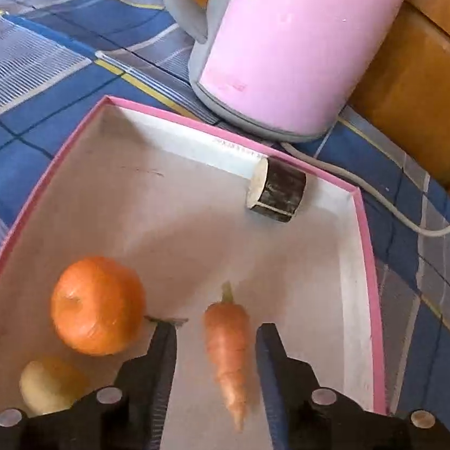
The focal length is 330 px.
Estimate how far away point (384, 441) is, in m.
0.060
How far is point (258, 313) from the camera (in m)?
0.176
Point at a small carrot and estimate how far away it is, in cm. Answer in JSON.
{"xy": [229, 349], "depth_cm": 14.5}
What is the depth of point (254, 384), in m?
0.154
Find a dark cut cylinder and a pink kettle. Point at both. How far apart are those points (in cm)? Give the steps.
Dark cut cylinder: at (277, 190), depth ≈ 19.0 cm
Pink kettle: at (298, 13), depth ≈ 17.9 cm
Difference in the image plane ≈ 12.5 cm
Depth difference = 19.0 − 17.9 = 1.1 cm
Distance = √(difference in the image plane² + depth difference²) = √(12.5² + 1.1²) = 12.5 cm
